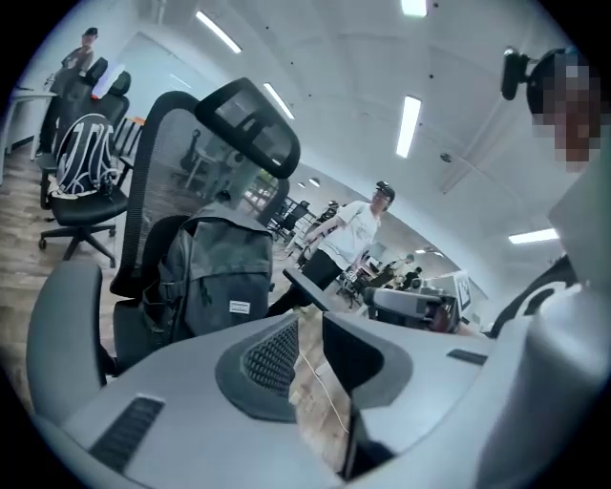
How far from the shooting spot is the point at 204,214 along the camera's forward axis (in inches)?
10.31

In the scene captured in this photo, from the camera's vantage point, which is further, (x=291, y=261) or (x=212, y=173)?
(x=291, y=261)

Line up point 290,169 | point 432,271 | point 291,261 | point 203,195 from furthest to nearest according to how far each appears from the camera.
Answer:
point 432,271 > point 291,261 > point 290,169 > point 203,195

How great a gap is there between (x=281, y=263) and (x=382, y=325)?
8.029 ft

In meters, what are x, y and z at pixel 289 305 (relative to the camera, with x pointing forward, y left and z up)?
(0.533, 0.067, -0.242)

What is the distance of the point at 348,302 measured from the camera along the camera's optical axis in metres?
2.726

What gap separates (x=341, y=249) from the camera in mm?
1242

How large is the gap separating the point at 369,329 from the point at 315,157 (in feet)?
15.504

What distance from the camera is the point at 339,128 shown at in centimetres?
318.6

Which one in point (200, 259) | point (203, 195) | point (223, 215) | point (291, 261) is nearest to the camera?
point (200, 259)

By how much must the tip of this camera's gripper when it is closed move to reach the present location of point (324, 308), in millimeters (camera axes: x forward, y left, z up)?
(333, -48, -158)

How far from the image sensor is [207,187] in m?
0.348

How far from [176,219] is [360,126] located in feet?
13.085

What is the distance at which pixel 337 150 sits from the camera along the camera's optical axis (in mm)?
3610

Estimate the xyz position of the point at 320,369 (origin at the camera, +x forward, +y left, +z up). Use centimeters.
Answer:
(95.7, -10.9, -103.5)

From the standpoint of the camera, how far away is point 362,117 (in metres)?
2.490

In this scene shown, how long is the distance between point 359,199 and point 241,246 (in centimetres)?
392.8

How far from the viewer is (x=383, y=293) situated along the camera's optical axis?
174 millimetres

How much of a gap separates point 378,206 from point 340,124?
3320mm

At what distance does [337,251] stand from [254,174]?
97.0 centimetres

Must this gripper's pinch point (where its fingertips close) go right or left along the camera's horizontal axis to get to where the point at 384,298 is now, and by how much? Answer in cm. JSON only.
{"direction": "right", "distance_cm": 9.5}

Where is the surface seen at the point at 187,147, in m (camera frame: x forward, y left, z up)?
(0.252, 0.291, 0.234)

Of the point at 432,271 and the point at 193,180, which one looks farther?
the point at 432,271

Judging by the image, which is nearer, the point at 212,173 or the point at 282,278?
the point at 212,173

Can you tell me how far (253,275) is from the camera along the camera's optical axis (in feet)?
1.106

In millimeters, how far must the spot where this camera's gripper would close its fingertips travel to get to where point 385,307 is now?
117

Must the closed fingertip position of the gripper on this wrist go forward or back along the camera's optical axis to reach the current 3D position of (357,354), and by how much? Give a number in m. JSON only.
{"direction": "back", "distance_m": 0.047}
